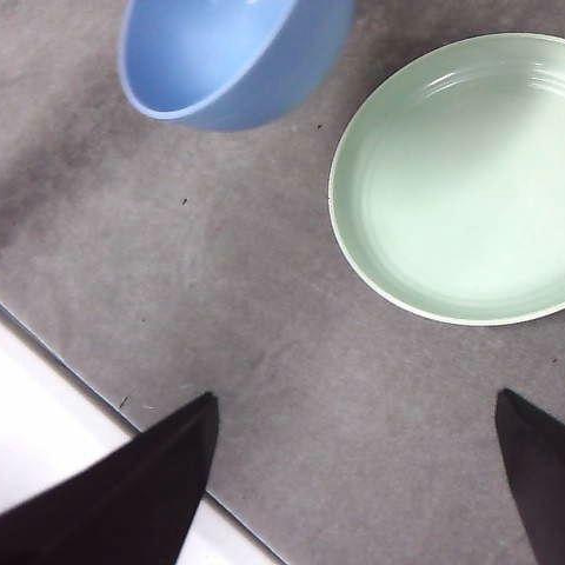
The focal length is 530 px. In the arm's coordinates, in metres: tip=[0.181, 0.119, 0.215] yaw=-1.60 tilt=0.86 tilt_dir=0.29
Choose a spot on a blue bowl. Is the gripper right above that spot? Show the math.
Blue bowl: at (204, 64)
Spot straight below the gripper: (477, 478)
Gap right in the picture ≈ -0.131 m
Gap up in the picture ≈ 0.236 m
Picture right, in the arm's axes = (cos(yaw), sin(yaw)) = (cos(-1.60), sin(-1.60)) = (-0.029, -1.000)
Picture up, in the arm's axes = (-sin(yaw), cos(yaw)) = (1.000, -0.029)
Move = gap right × picture right + gap up × picture up = -0.131 × (-0.029, -1.000) + 0.236 × (1.000, -0.029) = (0.240, 0.124) m
Target = tip + move = (0.181, 0.119) + (0.240, 0.124) = (0.421, 0.243) m
Distance to move = √(0.240² + 0.124²) = 0.270 m
Lined up (within 0.02 m)? 0.270 ≥ 0.02, so no
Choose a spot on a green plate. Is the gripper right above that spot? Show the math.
Green plate: at (500, 177)
Spot straight below the gripper: (477, 478)
Gap right in the picture ≈ 0.033 m
Gap up in the picture ≈ 0.182 m
Picture right, in the arm's axes = (cos(yaw), sin(yaw)) = (cos(-1.60), sin(-1.60)) = (-0.029, -1.000)
Picture up, in the arm's axes = (-sin(yaw), cos(yaw)) = (1.000, -0.029)
Move = gap right × picture right + gap up × picture up = 0.033 × (-0.029, -1.000) + 0.182 × (1.000, -0.029) = (0.181, -0.038) m
Target = tip + move = (0.181, 0.119) + (0.181, -0.038) = (0.362, 0.081) m
Distance to move = √(0.181² + (-0.038)²) = 0.185 m
Lined up (within 0.02 m)? 0.185 ≥ 0.02, so no
